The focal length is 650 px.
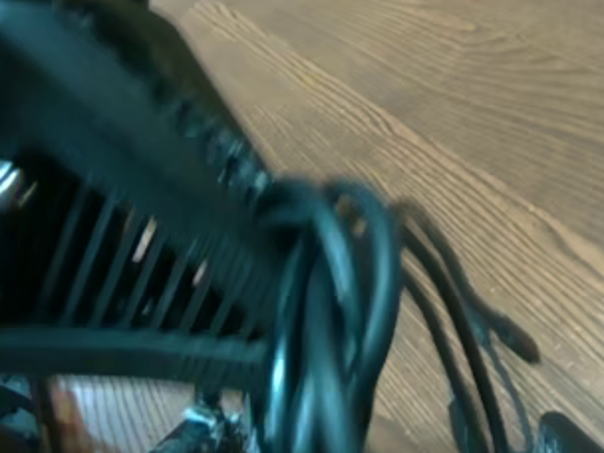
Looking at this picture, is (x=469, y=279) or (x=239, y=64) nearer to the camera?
(x=469, y=279)

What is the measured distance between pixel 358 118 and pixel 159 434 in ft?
1.002

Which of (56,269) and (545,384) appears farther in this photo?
(545,384)

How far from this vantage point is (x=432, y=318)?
1.322 ft

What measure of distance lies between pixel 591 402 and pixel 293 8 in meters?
0.596

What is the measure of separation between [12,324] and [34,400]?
0.440 meters

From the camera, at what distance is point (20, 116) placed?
0.097m

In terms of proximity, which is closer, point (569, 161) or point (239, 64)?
point (569, 161)

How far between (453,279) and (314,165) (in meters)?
0.195

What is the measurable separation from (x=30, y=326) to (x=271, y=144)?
1.694ft

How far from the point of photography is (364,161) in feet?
1.773

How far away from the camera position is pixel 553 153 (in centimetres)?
44.3

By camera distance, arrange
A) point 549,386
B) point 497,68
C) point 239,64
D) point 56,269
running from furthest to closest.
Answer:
point 239,64
point 497,68
point 549,386
point 56,269

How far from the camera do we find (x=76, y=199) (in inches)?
4.29

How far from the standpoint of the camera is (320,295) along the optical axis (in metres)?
0.100

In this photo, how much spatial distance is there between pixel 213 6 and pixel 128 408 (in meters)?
0.583

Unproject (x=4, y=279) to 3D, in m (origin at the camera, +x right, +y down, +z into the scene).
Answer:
(-0.048, 0.008, 0.113)

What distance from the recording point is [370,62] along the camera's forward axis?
0.627m

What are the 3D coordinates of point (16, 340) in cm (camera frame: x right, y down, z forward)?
(-4.6, 1.9, 11.4)

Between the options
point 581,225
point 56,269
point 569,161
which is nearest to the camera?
point 56,269

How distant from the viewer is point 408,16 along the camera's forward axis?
0.646m

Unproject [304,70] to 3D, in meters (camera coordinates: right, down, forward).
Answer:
(0.005, -0.164, 0.679)

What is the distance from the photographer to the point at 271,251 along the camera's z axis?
107mm
